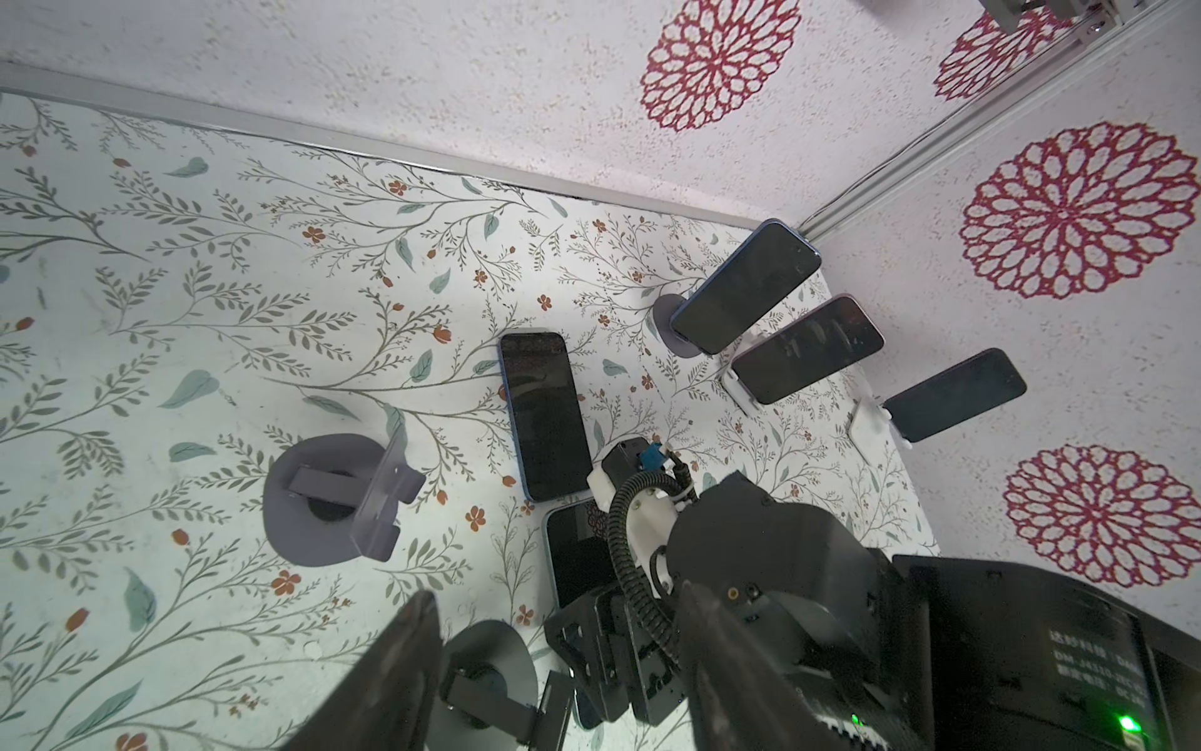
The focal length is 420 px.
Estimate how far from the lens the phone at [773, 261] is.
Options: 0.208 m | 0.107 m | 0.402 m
0.402 m
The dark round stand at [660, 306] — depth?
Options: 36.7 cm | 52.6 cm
52.6 cm
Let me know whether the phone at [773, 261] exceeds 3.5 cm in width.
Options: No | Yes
Yes
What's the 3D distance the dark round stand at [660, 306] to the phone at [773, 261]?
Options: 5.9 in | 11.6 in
5.9 in
